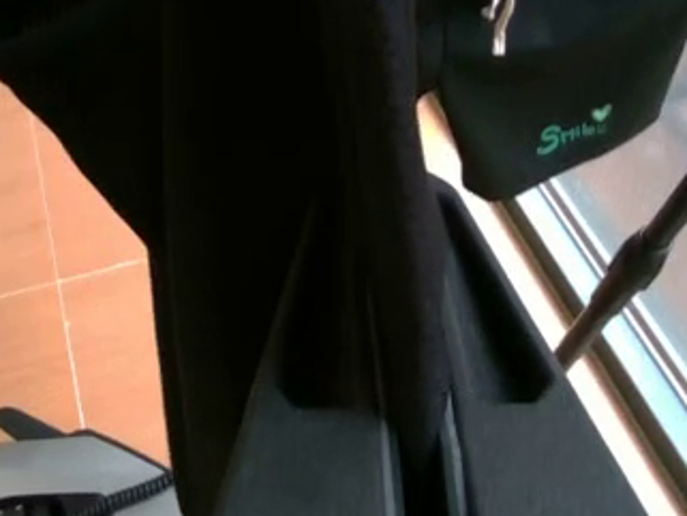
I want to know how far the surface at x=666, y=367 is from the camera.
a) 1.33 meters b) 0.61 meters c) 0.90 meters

a

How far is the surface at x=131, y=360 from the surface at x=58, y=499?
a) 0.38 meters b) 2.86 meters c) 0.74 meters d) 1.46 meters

a

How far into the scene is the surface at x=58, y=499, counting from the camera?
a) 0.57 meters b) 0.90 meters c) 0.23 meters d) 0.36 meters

b

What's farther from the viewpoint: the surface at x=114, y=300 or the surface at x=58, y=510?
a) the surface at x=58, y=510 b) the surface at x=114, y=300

b

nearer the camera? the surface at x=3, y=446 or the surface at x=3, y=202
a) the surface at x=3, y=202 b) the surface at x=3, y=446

b

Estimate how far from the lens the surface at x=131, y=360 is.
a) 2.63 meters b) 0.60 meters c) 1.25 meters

c

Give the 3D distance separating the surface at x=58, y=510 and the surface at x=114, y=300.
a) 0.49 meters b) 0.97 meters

a

